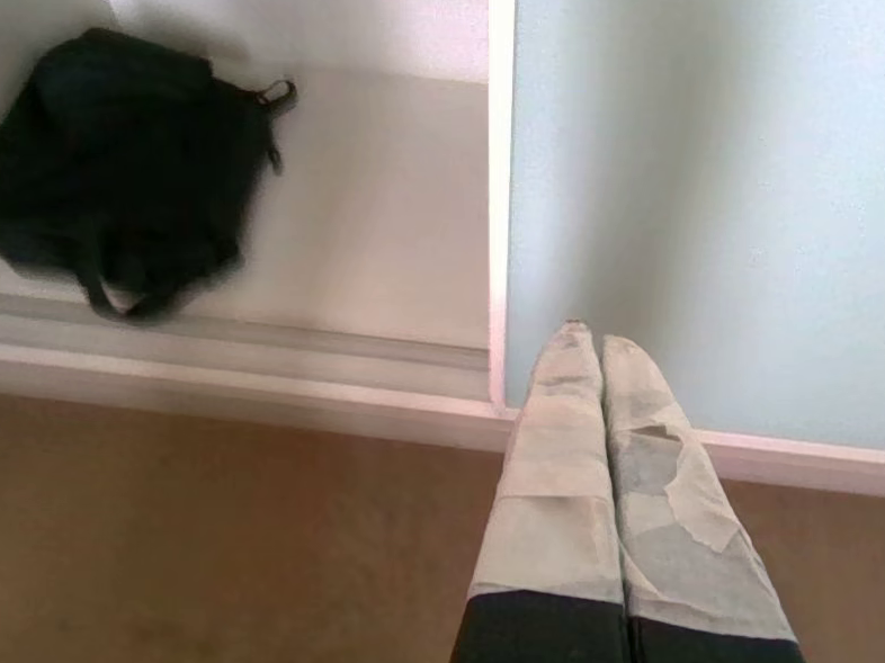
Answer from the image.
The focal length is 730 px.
(1) Before the grasp: does the black bag fit within a 560mm grip aperture?
(A) No
(B) Yes
Solution: B
(2) So how far away from us is the black bag in this picture?
(A) 261mm
(B) 866mm
(C) 475mm
(D) 1576mm
Solution: B
